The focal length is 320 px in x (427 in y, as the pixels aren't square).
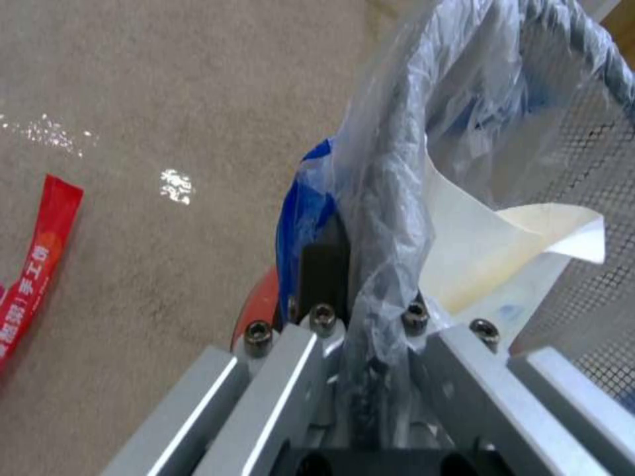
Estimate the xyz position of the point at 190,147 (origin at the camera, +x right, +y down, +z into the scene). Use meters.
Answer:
(-0.203, -0.106, 0.522)

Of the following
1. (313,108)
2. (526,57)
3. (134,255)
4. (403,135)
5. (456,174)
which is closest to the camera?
(403,135)

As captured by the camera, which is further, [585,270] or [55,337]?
[55,337]

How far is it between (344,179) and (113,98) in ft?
1.696

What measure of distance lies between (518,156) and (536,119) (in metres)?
0.017

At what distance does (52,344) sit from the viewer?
36.8cm

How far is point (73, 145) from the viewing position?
1.487 feet

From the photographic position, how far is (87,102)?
481mm

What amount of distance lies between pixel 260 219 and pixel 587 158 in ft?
1.398

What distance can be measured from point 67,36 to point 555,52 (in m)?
0.636

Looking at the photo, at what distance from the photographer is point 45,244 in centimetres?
37.4

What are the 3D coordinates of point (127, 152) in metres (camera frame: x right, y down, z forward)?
(-0.281, -0.093, 0.479)

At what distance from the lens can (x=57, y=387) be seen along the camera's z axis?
0.357m

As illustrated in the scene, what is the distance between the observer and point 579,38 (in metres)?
0.141

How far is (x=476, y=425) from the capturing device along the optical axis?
71 mm

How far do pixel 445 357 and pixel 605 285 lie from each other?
0.523 ft

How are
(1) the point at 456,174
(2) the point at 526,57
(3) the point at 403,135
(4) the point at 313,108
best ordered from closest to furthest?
(3) the point at 403,135
(2) the point at 526,57
(1) the point at 456,174
(4) the point at 313,108

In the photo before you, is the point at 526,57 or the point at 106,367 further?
the point at 106,367

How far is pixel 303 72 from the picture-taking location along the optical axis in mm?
683

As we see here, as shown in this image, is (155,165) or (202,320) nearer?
(202,320)

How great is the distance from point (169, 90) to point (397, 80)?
53.9cm

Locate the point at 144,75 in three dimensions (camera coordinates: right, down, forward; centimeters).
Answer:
(-28.5, -19.9, 53.4)

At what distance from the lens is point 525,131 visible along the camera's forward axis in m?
0.173
